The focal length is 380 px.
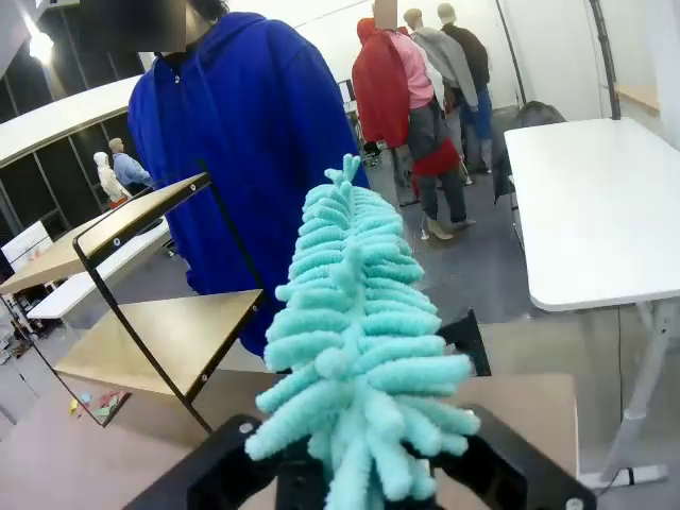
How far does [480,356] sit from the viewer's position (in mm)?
1299

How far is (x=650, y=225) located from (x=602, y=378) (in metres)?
0.862

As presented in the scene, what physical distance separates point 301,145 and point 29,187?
6121mm

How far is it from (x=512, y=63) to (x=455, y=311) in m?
2.864

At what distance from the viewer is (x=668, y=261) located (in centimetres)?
49.0

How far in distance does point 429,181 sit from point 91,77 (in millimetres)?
5218

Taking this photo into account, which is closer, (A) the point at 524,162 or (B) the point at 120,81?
(A) the point at 524,162

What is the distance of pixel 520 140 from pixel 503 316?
0.843 m

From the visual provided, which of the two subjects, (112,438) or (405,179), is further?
(405,179)

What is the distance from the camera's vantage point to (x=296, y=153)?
0.630 metres

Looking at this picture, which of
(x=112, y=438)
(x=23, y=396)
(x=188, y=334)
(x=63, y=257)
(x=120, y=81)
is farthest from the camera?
(x=120, y=81)

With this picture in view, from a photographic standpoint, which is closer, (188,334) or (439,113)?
(188,334)

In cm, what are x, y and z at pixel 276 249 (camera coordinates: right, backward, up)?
(-11.9, -70.5, 2.9)

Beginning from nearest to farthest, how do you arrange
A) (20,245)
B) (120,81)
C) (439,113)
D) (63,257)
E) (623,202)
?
(63,257)
(623,202)
(439,113)
(20,245)
(120,81)

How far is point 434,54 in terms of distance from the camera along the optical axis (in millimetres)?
2549

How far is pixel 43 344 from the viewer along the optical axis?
3.630 m

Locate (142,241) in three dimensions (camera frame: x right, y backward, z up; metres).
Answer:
(-1.046, -1.837, 0.122)

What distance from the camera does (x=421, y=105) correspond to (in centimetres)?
202.9

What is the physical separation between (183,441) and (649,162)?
1.287m

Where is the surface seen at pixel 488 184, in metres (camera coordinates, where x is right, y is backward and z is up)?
(1.263, -3.063, 0.689)

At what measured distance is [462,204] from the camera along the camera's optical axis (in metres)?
2.475

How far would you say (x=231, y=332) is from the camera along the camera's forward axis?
459mm

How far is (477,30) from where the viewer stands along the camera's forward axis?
3150mm
